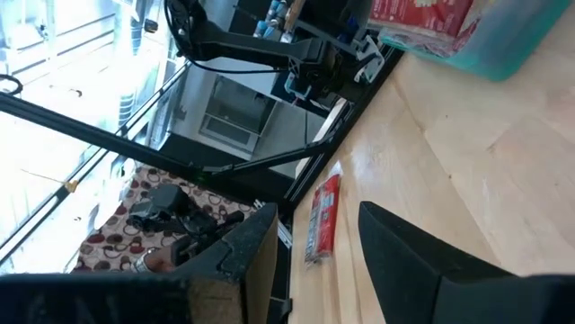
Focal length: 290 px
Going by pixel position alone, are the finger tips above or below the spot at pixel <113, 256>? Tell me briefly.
The finger tips appear above the spot at pixel <113, 256> in the image.
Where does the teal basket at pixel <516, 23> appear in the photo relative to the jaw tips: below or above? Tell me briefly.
The teal basket at pixel <516, 23> appears above the jaw tips in the photo.
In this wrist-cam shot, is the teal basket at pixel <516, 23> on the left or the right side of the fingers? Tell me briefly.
Hmm, right.
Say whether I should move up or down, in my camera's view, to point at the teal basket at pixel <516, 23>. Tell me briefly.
Up, toward the teal basket at pixel <516, 23>.
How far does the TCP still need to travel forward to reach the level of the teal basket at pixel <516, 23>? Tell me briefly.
About 19.3 centimetres, forward only.
